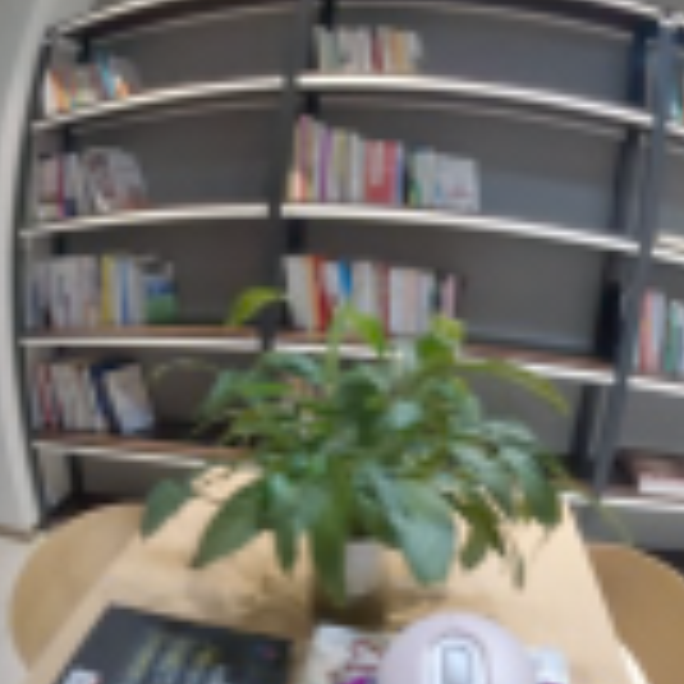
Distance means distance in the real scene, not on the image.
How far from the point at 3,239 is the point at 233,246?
97.9 cm

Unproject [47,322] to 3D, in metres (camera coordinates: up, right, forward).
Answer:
(0.151, -1.261, 2.149)

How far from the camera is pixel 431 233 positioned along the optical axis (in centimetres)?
198.3

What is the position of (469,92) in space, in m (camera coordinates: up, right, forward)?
(0.786, 0.346, 1.573)

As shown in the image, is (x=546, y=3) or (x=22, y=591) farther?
(x=546, y=3)

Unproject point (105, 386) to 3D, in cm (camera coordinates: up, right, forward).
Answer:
(-13.0, -95.2, 209.8)

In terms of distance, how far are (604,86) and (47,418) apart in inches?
101.73

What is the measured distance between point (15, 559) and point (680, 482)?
8.871 feet

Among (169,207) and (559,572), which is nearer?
(559,572)

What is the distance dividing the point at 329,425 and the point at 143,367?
1955mm

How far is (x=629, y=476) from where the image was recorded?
1.777 m

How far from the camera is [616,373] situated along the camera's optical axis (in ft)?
5.243

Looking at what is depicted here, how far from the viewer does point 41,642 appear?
635 millimetres

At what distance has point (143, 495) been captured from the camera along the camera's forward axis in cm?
245.4

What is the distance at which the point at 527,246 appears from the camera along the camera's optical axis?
1929 millimetres

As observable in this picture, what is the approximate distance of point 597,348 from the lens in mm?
1889

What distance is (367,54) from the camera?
1.715m

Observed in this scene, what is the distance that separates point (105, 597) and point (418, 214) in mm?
1368

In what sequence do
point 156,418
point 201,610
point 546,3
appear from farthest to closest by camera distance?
1. point 156,418
2. point 546,3
3. point 201,610

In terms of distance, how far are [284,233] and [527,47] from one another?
1.117 m

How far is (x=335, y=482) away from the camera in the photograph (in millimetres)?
479

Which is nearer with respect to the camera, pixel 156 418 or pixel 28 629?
pixel 28 629

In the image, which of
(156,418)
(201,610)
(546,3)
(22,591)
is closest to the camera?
(201,610)
